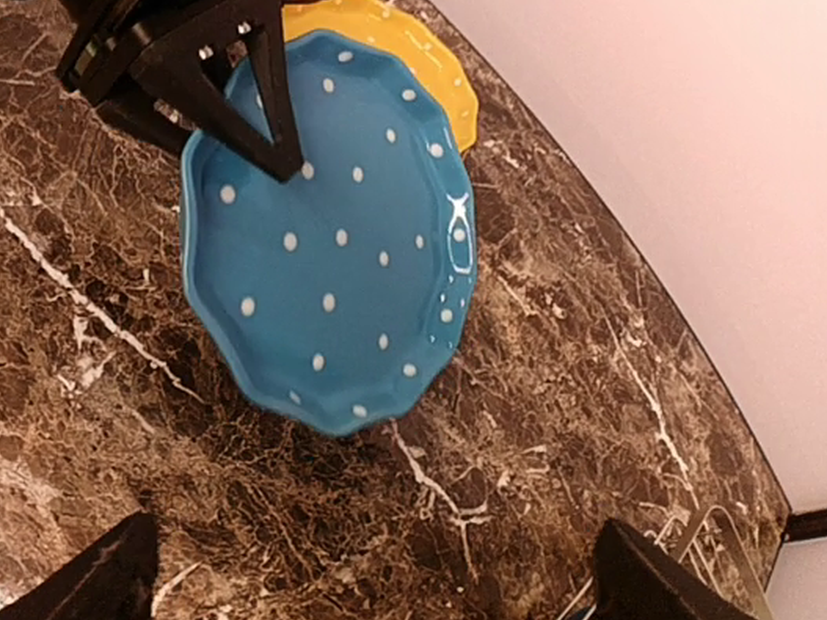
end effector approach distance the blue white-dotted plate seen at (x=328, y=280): 180 mm.
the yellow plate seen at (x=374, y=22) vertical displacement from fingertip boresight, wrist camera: 105 mm up.
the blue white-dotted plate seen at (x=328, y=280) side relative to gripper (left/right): Left.
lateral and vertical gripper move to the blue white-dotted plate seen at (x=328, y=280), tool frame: 24 mm left and 27 mm down.
